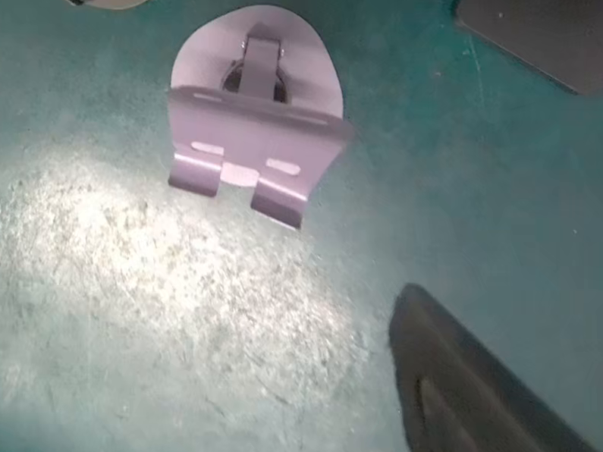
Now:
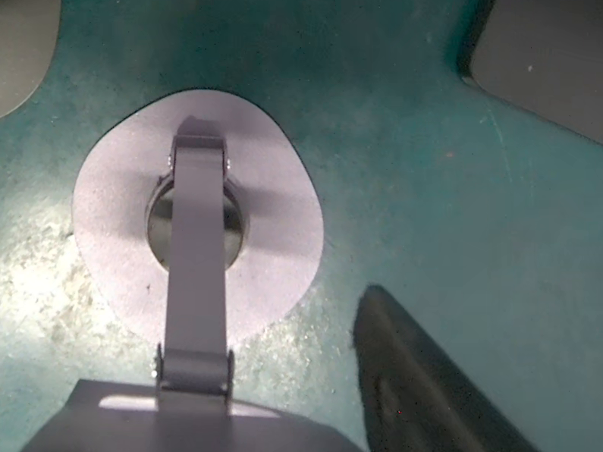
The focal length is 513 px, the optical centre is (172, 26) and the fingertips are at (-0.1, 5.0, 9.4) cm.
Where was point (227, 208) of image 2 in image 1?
[277, 84]
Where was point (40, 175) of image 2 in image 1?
[153, 49]
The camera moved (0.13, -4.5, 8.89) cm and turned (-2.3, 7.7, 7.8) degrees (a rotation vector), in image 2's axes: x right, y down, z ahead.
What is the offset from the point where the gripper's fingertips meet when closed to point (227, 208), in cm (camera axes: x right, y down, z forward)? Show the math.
Match in image 1: (277, 84)
Lens distortion: small
With the camera's turn undone = (277, 84) rotated by (2.3, -7.7, -7.8) degrees = (212, 53)
Disparity in y = 53 - 208 = -155 px
Pixels from centre = 53 - 26 = 27 px
Depth = (focal length * move down - pixels from centre * move ahead) / disparity = (513 * (-4.5) - 27 * 8.89) / (-155) = (-2308.5 - 240.03) / (-155) = -2548.53 / (-155) = 16.4 cm
Right of the camera ~ 1.8 cm
Down from the camera ~ 5.5 cm
Offset = (right, down, depth) - fingertips = (1.8, 5.5, 16.4) - (-0.1, 5.0, 9.4) = (1.9, 0.5, 7.0) cm
Between the fingers? no
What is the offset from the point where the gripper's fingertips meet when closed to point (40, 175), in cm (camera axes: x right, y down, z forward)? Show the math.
Match in image 1: (153, 49)
Lens distortion: small
With the camera's turn undone = (153, 49) rotated by (2.3, -7.7, -7.8) degrees = (85, 36)
Disparity in y = 36 - 175 = -139 px
Pixels from centre = 36 - 26 = 10 px
Depth = (focal length * move down - pixels from centre * move ahead) / disparity = (513 * (-4.5) - 10 * 8.89) / (-139) = (-2308.5 - 88.9) / (-139) = -2397.4 / (-139) = 17.2 cm
Right of the camera ~ -4.5 cm
Down from the camera ~ 4.7 cm
Offset = (right, down, depth) - fingertips = (-4.5, 4.7, 17.2) - (-0.1, 5.0, 9.4) = (-4.4, -0.3, 7.8) cm
Between the fingers? no
